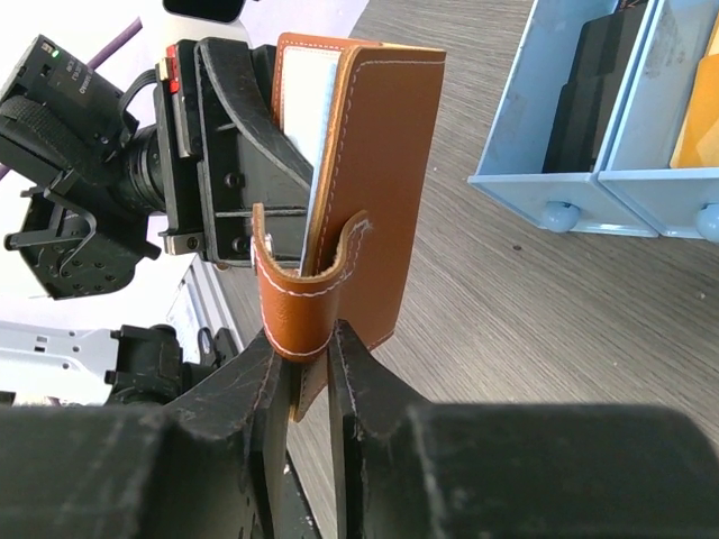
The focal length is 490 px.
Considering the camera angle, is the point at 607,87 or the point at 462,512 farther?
the point at 607,87

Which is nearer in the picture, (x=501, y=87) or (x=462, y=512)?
(x=462, y=512)

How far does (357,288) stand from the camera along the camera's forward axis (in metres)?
0.149

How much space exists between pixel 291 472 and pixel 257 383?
387mm

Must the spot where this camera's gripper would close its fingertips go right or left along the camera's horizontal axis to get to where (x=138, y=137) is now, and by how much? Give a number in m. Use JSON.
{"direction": "left", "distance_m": 0.108}

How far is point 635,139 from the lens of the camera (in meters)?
0.239

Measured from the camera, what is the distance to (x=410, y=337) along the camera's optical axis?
15.19 inches

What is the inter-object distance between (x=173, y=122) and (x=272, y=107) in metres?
0.047

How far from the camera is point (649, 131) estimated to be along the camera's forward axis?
0.809 ft

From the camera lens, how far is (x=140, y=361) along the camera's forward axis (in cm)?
45.6

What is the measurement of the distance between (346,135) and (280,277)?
0.040 meters

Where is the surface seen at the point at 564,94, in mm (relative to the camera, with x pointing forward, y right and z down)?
(319, 129, -111)

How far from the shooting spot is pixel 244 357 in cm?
10.3

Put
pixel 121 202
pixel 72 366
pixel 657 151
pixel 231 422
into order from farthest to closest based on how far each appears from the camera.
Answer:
pixel 72 366 → pixel 121 202 → pixel 657 151 → pixel 231 422

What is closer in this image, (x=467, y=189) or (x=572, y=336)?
(x=572, y=336)

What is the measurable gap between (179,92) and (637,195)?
21.4cm

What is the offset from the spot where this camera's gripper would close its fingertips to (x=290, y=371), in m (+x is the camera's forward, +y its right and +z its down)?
(-0.034, -0.001, 0.007)

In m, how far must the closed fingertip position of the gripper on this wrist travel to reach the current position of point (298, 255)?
0.059

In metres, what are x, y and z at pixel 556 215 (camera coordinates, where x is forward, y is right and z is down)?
(0.276, 0.107, -0.030)

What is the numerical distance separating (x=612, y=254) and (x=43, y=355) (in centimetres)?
44.9

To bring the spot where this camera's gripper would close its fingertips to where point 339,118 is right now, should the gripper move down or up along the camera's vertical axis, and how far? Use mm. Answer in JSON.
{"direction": "up", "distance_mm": 52}

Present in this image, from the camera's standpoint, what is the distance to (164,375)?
46.2cm

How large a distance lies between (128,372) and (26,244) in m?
0.196

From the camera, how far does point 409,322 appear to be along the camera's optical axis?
392mm

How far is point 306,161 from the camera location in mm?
200

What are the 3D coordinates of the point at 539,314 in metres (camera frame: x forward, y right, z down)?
(0.314, 0.112, 0.028)

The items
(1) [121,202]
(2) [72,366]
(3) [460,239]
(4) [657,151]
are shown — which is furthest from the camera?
(2) [72,366]
